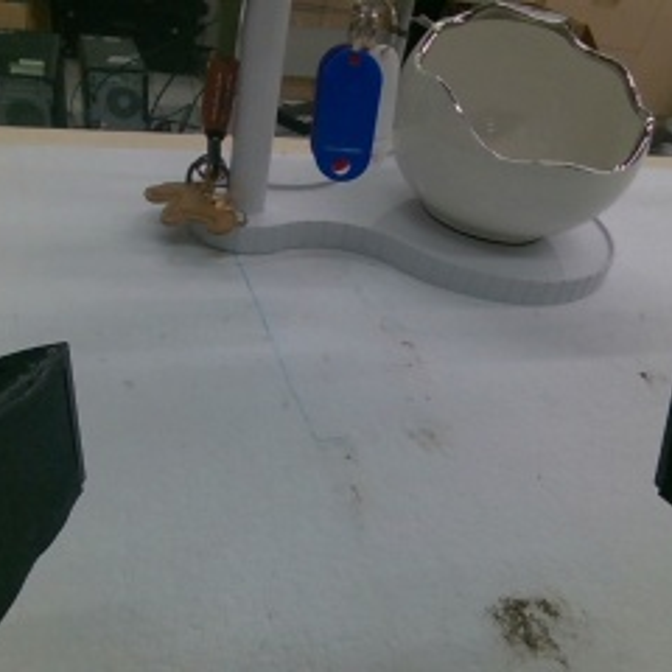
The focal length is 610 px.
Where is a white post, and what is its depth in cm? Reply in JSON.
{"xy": [256, 63], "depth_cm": 27.5}
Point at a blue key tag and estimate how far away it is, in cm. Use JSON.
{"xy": [345, 74], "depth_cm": 25.3}
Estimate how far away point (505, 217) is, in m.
0.309
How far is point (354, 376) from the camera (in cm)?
25.1
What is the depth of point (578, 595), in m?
0.186
